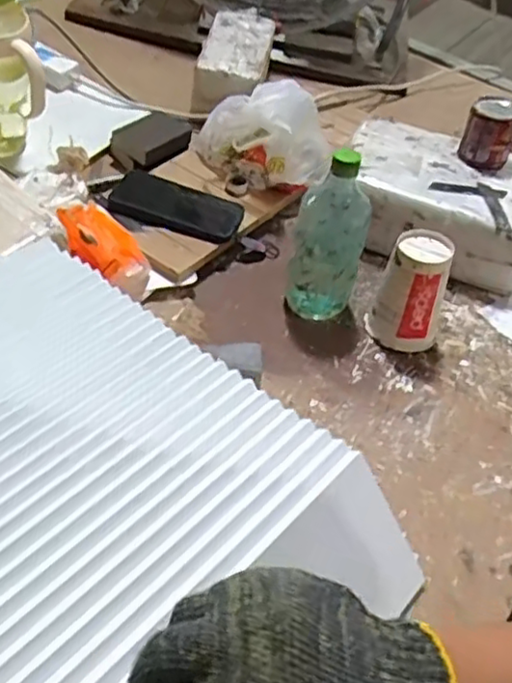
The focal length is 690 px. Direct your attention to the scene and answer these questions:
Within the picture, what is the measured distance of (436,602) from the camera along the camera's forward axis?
596mm

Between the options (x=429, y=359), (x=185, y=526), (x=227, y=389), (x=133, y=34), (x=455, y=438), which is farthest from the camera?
(x=133, y=34)

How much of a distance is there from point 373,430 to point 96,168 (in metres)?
0.597

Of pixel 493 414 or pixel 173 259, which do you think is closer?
pixel 493 414

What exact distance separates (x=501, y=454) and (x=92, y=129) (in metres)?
0.763

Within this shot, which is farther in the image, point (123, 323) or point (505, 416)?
point (505, 416)

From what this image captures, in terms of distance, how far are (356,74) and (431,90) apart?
0.462ft

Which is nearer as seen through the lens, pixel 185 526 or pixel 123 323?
pixel 185 526

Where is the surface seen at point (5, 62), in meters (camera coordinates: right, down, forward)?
(-0.315, -0.350, 0.848)

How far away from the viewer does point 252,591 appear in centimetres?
30.0

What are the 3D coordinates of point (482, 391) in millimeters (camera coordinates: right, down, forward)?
(253, 56, 781)

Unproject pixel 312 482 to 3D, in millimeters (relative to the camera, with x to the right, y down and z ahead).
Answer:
(46, 116, 562)

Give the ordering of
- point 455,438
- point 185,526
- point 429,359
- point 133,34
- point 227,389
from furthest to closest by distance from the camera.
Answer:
point 133,34 > point 429,359 > point 455,438 > point 227,389 > point 185,526

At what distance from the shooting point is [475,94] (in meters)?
1.312

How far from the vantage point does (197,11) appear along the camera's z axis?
4.224 feet

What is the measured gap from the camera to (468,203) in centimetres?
87.6

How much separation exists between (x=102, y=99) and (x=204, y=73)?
16.9cm

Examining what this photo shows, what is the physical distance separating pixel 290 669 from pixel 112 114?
0.971 m

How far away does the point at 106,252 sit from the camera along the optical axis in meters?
0.797

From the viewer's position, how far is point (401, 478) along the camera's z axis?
2.252ft

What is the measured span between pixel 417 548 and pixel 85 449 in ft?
1.018

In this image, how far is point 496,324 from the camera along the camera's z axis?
0.856 meters

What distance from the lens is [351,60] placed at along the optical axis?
1.323 m
